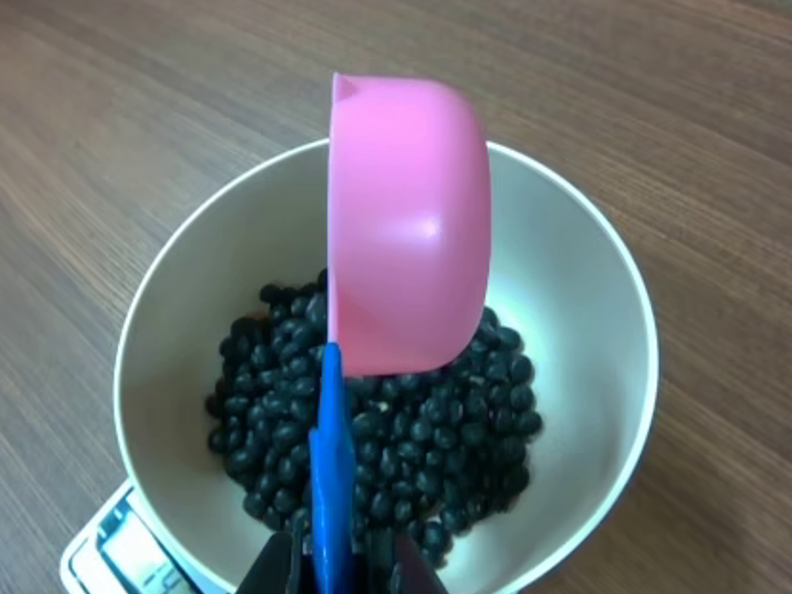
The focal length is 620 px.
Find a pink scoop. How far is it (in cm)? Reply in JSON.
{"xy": [410, 185], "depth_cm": 13.0}
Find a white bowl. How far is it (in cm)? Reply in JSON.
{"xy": [566, 284], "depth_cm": 21.7}
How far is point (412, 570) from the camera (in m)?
0.078
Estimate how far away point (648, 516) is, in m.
0.246
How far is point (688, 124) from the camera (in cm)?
32.5
